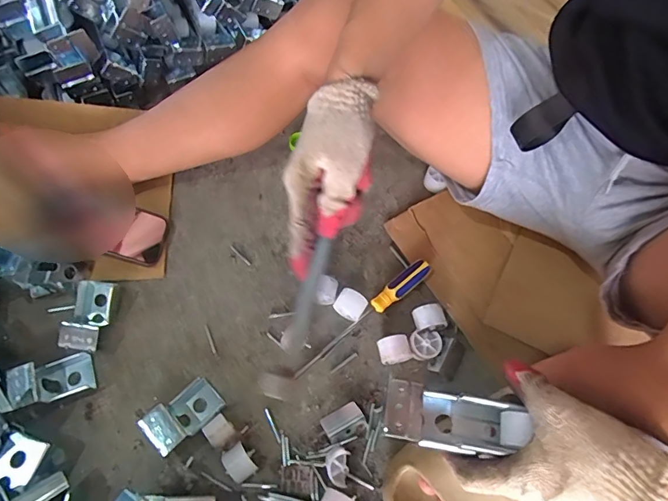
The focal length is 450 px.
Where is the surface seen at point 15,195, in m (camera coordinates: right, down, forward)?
(-0.400, -0.069, 0.533)

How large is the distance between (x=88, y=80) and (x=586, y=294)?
69.4cm

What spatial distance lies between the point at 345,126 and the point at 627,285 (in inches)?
10.75

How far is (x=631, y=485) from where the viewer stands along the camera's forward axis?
0.297 m

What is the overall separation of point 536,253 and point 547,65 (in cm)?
21.2

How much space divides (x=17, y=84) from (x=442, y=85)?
23.46 inches

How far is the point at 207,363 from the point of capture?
0.515m

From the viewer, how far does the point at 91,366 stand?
1.663 feet

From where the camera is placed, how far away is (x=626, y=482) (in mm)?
300

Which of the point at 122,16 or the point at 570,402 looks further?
the point at 122,16

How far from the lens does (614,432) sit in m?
0.317

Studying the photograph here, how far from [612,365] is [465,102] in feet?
1.021

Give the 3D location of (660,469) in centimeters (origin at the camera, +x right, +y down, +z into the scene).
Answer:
(20.1, 13.5, 29.5)

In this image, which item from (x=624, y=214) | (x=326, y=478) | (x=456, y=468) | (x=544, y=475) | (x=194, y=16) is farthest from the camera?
(x=194, y=16)

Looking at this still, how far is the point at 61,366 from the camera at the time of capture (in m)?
0.495

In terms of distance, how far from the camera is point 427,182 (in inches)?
24.82

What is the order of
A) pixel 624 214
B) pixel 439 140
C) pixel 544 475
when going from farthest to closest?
pixel 439 140
pixel 624 214
pixel 544 475

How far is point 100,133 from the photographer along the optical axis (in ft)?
1.871

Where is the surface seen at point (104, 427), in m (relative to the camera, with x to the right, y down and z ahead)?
(-0.255, 0.197, 0.480)

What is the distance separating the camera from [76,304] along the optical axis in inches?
20.86

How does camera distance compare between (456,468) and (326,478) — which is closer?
(456,468)

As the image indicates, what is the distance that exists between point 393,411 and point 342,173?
0.645 ft

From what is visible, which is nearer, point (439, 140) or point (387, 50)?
point (387, 50)
